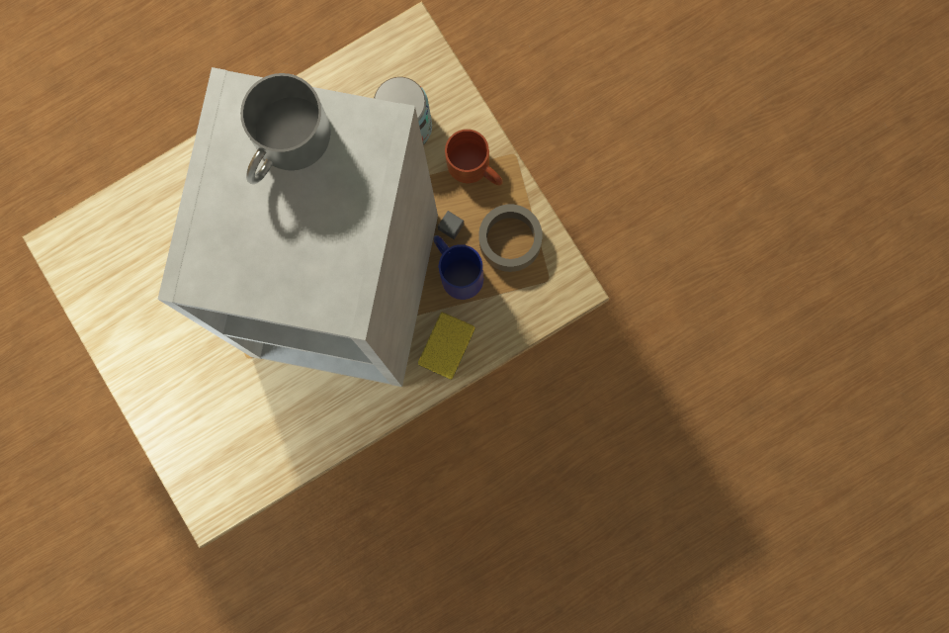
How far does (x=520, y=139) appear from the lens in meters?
2.88

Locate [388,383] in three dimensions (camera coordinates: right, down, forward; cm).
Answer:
(-13.6, 10.5, 215.2)

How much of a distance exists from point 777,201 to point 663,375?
0.44 meters

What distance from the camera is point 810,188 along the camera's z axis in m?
2.85

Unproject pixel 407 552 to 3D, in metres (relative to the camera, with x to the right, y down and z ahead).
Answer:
(-0.135, 0.478, 2.765)

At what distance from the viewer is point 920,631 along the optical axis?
8.939 feet

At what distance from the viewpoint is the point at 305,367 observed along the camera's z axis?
7.112 ft

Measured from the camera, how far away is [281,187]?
1596 millimetres

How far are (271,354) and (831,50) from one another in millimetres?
1450

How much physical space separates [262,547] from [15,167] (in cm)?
96.2

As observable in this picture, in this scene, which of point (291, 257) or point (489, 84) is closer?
point (291, 257)

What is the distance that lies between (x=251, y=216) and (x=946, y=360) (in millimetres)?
1735

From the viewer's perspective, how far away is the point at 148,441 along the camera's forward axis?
2.16 meters

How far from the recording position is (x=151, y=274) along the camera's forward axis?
2.20 metres

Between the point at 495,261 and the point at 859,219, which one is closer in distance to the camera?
the point at 495,261

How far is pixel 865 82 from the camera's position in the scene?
288.5cm

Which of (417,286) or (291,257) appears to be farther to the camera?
(417,286)
